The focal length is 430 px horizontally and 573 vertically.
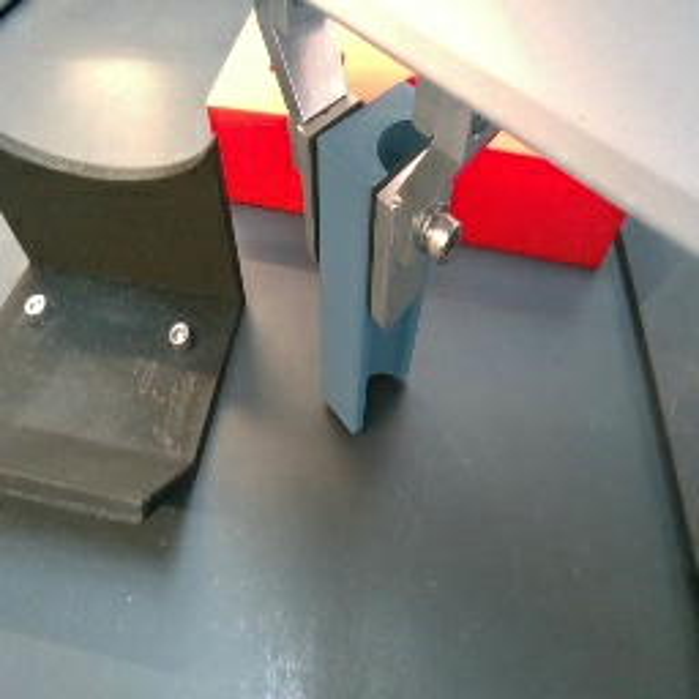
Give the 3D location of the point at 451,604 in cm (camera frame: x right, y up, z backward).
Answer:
(4.3, -7.4, -16.3)

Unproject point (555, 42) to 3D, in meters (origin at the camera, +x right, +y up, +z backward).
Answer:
(0.032, 0.034, -0.062)

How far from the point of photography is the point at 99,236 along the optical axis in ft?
0.678

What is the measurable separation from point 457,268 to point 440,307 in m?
0.025

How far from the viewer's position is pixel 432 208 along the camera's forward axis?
11.8 centimetres

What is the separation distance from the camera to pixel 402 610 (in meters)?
0.162

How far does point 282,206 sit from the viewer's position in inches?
10.21

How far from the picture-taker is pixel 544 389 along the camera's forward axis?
8.21 inches

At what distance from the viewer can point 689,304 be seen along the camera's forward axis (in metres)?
0.204

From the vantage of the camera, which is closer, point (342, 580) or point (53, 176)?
point (342, 580)

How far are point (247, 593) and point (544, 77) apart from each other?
157 mm

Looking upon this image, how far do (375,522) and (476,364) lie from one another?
3.21 inches

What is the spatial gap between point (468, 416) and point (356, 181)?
11.2cm

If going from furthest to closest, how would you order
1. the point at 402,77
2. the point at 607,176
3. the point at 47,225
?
the point at 402,77 > the point at 47,225 > the point at 607,176

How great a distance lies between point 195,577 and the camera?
0.541ft

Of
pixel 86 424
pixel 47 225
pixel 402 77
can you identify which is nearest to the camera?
pixel 86 424

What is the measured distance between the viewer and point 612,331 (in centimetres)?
22.6

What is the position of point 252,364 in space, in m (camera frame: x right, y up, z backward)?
(-0.044, -0.006, -0.211)

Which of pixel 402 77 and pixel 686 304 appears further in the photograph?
pixel 402 77

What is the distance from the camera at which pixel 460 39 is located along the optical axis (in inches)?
2.73

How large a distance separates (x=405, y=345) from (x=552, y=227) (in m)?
0.107

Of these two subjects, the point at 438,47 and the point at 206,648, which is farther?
the point at 206,648

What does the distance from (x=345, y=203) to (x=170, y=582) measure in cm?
12.6
